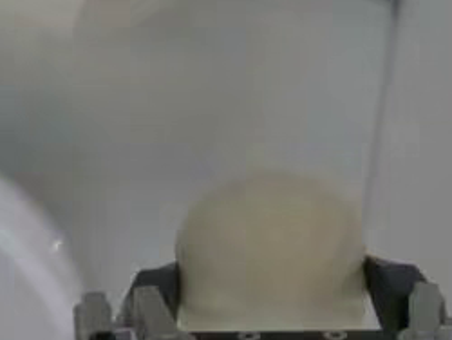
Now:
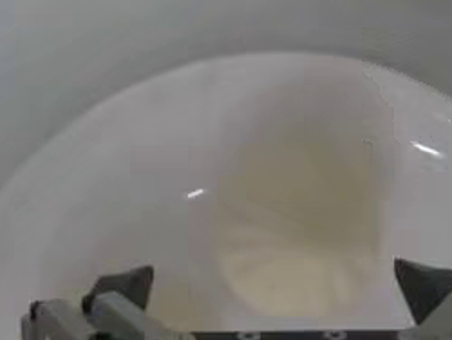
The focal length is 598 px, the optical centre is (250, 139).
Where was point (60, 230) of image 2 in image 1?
out of view
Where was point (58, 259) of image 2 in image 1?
out of view
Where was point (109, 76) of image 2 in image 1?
out of view
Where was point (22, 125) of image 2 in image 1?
out of view
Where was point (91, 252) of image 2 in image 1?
out of view
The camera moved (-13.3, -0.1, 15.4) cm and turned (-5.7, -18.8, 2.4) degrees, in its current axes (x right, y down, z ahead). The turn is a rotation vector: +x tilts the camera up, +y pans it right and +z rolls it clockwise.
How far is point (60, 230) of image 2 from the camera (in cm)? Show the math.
Same point in image 1: out of view, so can't triangulate
Depth by eye: about 25.6 cm
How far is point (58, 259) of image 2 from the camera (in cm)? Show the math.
Same point in image 1: out of view, so can't triangulate
Depth by eye: about 25.8 cm
